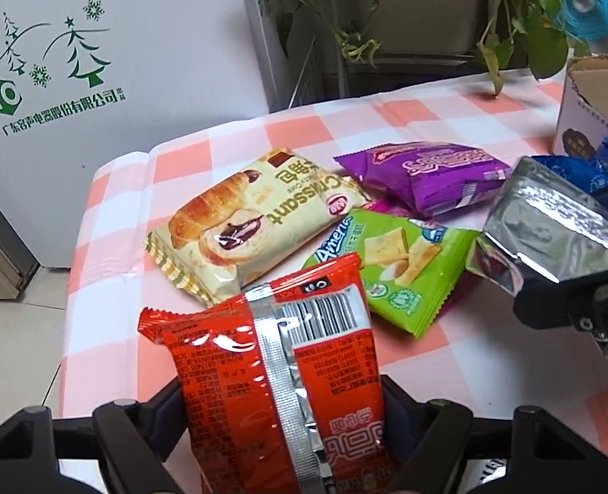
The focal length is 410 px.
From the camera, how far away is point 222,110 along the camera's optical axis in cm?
40.7

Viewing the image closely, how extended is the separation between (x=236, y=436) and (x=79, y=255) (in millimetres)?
240

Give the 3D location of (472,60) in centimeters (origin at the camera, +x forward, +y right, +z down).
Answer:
(57.2, 27.0, -30.2)

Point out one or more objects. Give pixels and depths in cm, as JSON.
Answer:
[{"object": "red packet", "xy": [273, 356], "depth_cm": 12.9}, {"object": "table", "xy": [113, 224], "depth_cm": 31.0}]

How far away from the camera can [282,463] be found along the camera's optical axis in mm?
112

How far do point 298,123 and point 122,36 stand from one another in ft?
0.658

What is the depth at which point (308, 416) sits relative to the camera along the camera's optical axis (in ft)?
0.391

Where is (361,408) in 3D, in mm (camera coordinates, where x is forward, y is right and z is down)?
(122, 19, 50)

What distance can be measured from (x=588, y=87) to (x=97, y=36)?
45.3 centimetres

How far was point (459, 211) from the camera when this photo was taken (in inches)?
9.77

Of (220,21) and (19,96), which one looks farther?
(19,96)

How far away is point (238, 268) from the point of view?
20.9cm

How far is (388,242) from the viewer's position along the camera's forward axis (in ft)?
0.686

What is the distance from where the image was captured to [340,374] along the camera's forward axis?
0.417ft

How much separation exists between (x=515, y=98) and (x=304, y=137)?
0.243 meters

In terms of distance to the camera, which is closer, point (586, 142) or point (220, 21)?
point (586, 142)

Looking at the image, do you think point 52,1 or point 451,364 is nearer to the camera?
point 451,364

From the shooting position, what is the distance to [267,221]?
8.85 inches
